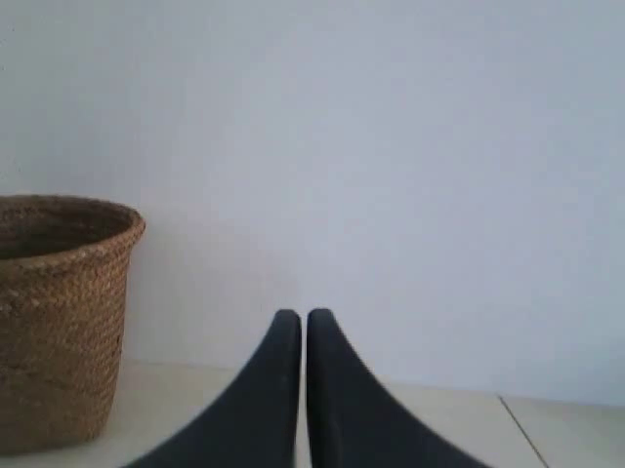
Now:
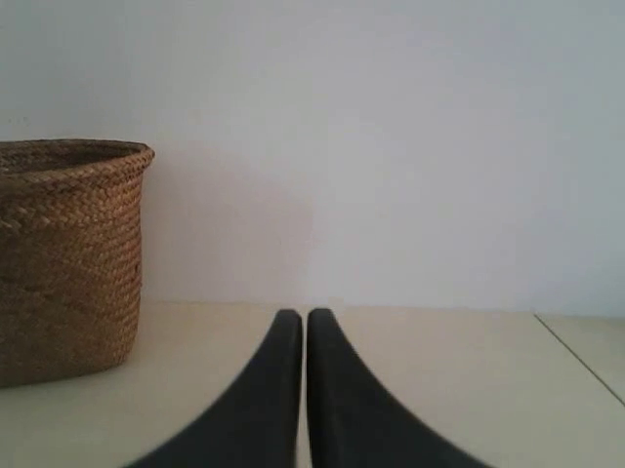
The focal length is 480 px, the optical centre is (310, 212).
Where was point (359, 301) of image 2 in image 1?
hidden
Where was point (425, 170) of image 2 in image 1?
[405, 250]
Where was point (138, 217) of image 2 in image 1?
[123, 290]
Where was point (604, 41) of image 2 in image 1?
[577, 146]
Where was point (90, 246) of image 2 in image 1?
[75, 324]
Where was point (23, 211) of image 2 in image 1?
[15, 294]
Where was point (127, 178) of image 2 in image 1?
[117, 255]
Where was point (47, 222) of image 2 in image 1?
[36, 304]
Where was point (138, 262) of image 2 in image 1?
[120, 334]
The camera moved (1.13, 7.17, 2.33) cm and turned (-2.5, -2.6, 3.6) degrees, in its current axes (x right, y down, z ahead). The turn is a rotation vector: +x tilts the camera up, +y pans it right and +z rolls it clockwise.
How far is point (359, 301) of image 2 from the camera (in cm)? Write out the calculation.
In image 1: hidden, so can't triangulate
Estimated depth ≈ 71.0 cm
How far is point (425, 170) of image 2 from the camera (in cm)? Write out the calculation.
In image 1: (405, 250)
Lens distortion: small
Without the rotation = (405, 250) rotated by (2.5, 2.6, -3.6) degrees = (429, 223)
Disparity in y = 223 - 170 = 53 px
Pixels from centre = 223 - 212 = 11 px
Depth = (focal length × move down - pixels from centre × move ahead) / disparity = (480 × 7.17 - 11 × 2.33) / 53 = (3441.6 - 25.63) / 53 = 3415.97 / 53 = 64.5 cm
